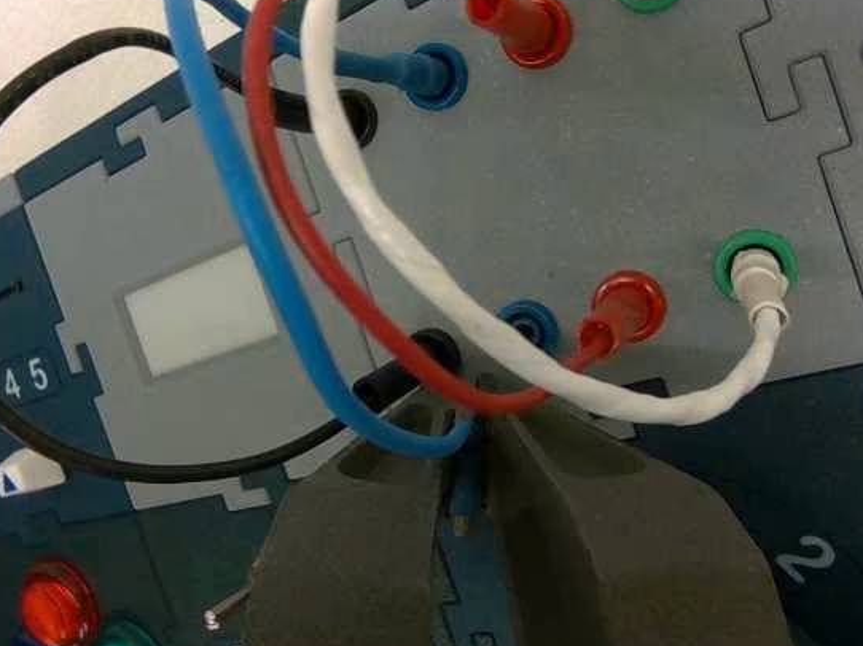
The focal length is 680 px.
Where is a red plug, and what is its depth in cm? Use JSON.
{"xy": [629, 306], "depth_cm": 13.0}
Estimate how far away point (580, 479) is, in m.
0.089
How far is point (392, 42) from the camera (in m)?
0.145
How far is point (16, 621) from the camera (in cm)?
24.2
